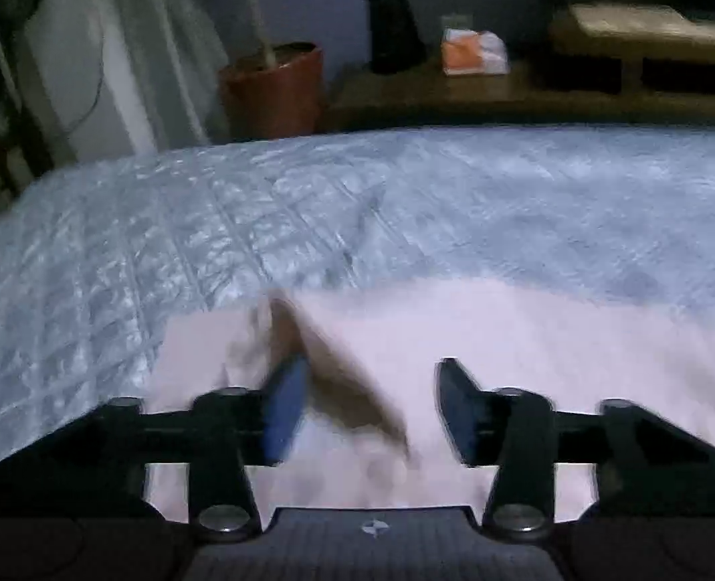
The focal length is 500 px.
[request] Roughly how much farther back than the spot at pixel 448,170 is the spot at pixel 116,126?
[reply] 70.9 cm
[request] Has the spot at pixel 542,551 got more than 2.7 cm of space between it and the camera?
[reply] Yep
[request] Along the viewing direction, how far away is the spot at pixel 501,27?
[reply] 113.5 cm
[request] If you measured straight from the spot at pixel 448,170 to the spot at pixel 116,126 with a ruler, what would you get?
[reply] 105.3 cm
